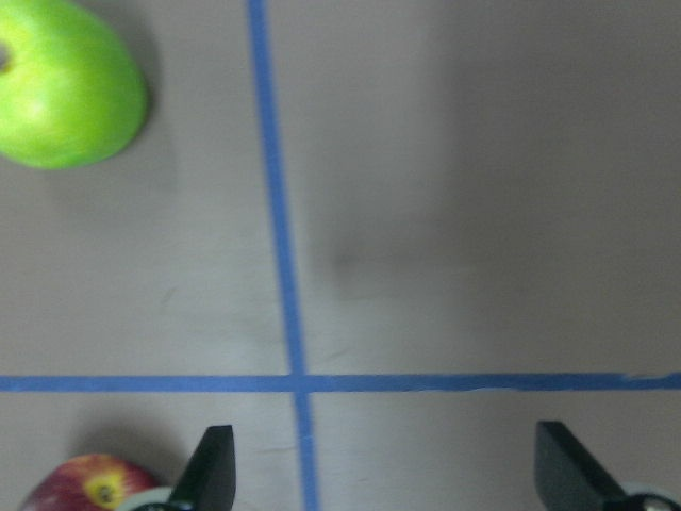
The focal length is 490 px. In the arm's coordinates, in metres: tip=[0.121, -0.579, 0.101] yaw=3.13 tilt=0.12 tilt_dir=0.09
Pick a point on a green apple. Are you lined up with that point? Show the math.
Green apple: pixel (71, 82)
Where the gripper would land: (391, 341)
Error right in the picture ~ -0.131 m
Error up in the picture ~ 0.127 m
Picture right, in the arm's axes = (cos(yaw), sin(yaw)) = (cos(3.13), sin(3.13)) = (-1.000, 0.012)
Picture up, in the arm's axes = (-sin(yaw), cos(yaw)) = (-0.012, -1.000)
Move = error right * picture right + error up * picture up = -0.131 * (-1.000, 0.012) + 0.127 * (-0.012, -1.000) = (0.129, -0.129) m
Target = tip + move = (0.121, -0.579) + (0.129, -0.129) = (0.250, -0.708) m
Length of the move = sqrt(0.129**2 + (-0.129)**2) = 0.182 m
Lined up (within 0.02 m)? 0.182 >= 0.02, so no
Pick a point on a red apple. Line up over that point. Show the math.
Red apple: pixel (93, 481)
Where the gripper would land: (391, 341)
Error right in the picture ~ -0.161 m
Error up in the picture ~ -0.073 m
Picture right, in the arm's axes = (cos(yaw), sin(yaw)) = (cos(3.13), sin(3.13)) = (-1.000, 0.012)
Picture up, in the arm's axes = (-sin(yaw), cos(yaw)) = (-0.012, -1.000)
Move = error right * picture right + error up * picture up = -0.161 * (-1.000, 0.012) + (-0.073) * (-0.012, -1.000) = (0.162, 0.071) m
Target = tip + move = (0.121, -0.579) + (0.162, 0.071) = (0.283, -0.508) m
Length of the move = sqrt(0.162**2 + 0.071**2) = 0.177 m
Lined up before moving (within 0.02 m)? 0.177 >= 0.02, so no
